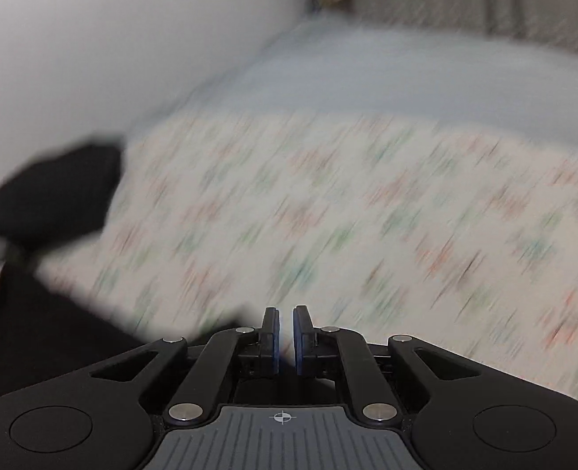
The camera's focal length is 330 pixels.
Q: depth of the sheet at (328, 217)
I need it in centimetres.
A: approx. 29.0cm
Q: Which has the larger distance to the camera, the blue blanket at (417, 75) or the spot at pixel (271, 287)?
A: the blue blanket at (417, 75)
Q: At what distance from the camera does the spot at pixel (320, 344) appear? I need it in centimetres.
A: approx. 9.8cm
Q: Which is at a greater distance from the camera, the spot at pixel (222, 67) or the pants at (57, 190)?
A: the spot at pixel (222, 67)
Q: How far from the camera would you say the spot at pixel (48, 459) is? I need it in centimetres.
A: approx. 3.4cm
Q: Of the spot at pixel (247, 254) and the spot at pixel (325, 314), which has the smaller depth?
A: the spot at pixel (325, 314)
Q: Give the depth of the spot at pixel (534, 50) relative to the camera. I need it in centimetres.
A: approx. 60.8cm
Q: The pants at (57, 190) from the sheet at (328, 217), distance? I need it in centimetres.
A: approx. 36.3cm
